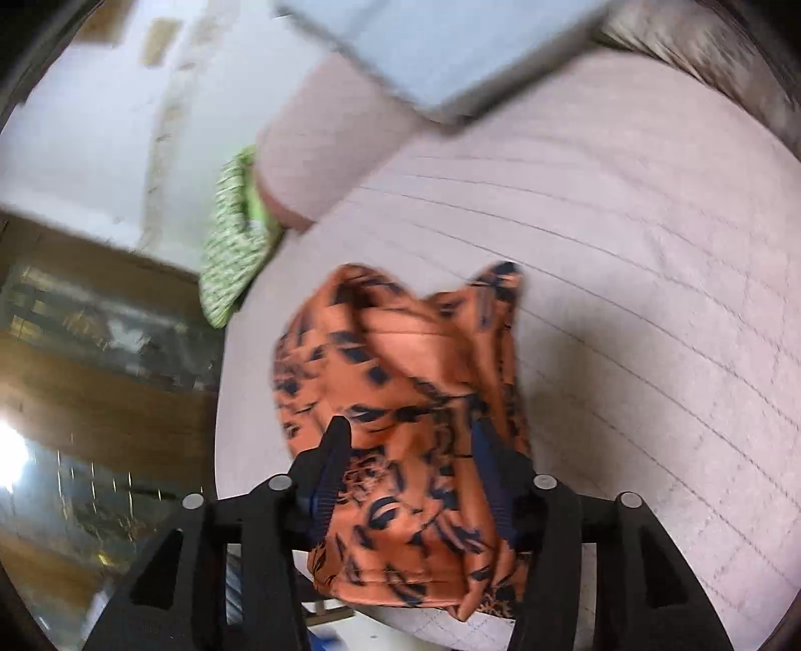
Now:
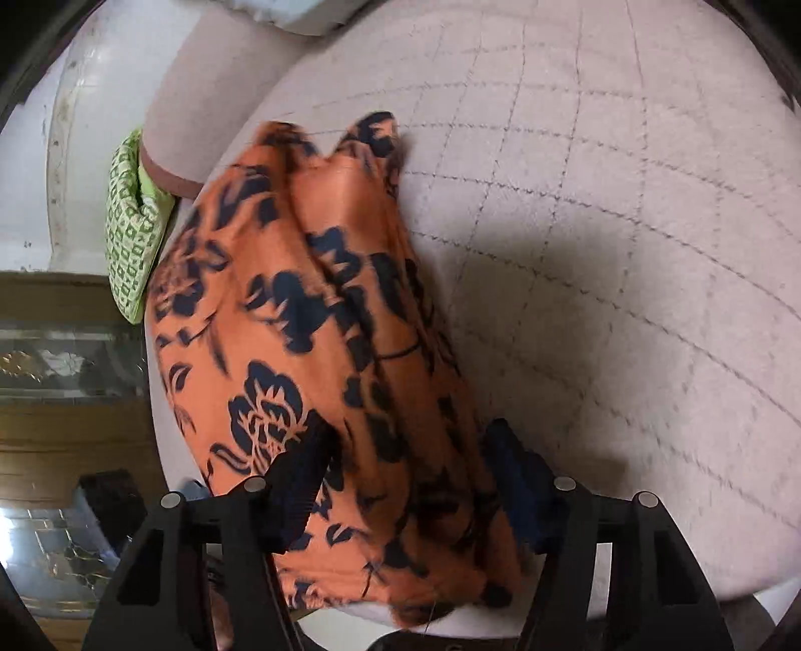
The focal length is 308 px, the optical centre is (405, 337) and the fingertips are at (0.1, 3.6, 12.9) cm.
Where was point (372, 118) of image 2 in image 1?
[500, 269]
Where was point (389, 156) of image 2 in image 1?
[509, 301]
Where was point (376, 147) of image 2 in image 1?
[500, 291]
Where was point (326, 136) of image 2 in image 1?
[445, 240]
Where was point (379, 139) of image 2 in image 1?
[504, 288]
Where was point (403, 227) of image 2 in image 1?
[512, 355]
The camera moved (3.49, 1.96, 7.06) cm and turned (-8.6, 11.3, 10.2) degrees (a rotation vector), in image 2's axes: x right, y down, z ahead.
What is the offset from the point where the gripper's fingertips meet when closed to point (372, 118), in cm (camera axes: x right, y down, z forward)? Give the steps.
Same point in image 1: (500, 269)
Lens distortion: too large to triangulate
Depth by eye ≈ 12.8 cm
Right of the camera ≈ -1.7 cm
Down from the camera ≈ -11.2 cm
From the fingertips = (right, down, depth) − fingertips = (-1.7, -11.2, 12.8) − (0.1, 3.6, 12.9) = (-1.8, -14.8, -0.1) cm
Between the fingers? no
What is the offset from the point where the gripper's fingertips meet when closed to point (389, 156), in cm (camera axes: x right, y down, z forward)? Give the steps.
Same point in image 1: (509, 301)
Lens distortion: too large to triangulate
Depth by eye ≈ 13.1 cm
Right of the camera ≈ -0.8 cm
Down from the camera ≈ -8.8 cm
From the fingertips = (right, down, depth) − fingertips = (-0.8, -8.8, 13.1) − (0.1, 3.6, 12.9) = (-0.9, -12.4, 0.2) cm
Between the fingers? no
